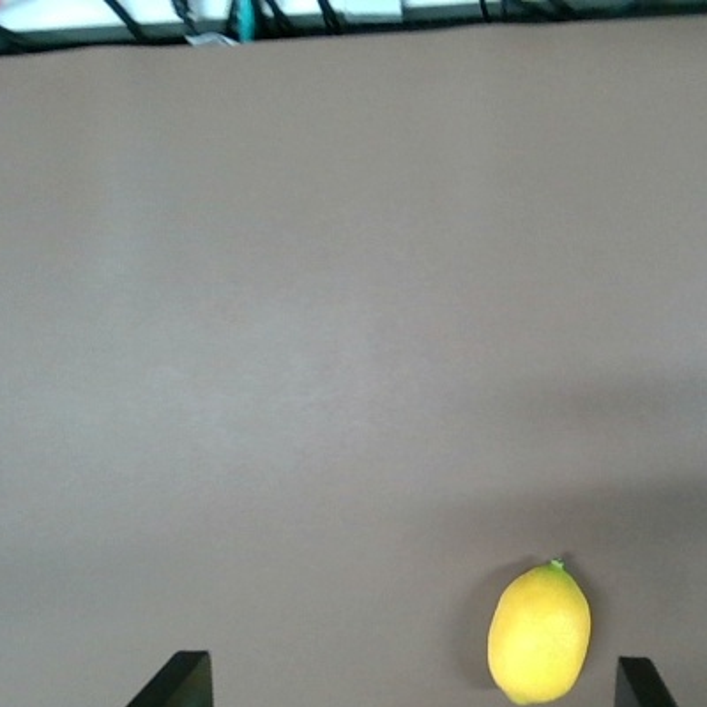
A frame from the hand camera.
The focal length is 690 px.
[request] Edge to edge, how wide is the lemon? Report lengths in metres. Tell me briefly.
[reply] Somewhere near 0.062 meters.
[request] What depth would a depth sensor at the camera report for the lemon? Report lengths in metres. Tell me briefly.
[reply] It's roughly 0.422 meters from the lens.
